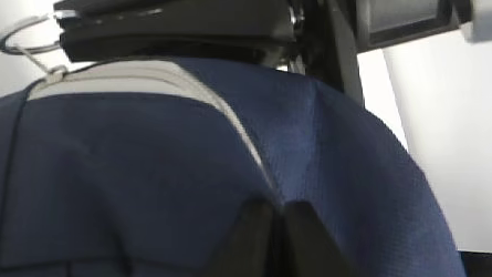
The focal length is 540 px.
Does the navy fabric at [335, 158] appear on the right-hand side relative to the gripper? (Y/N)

Y.

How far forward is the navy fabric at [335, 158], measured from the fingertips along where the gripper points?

0.021 m.

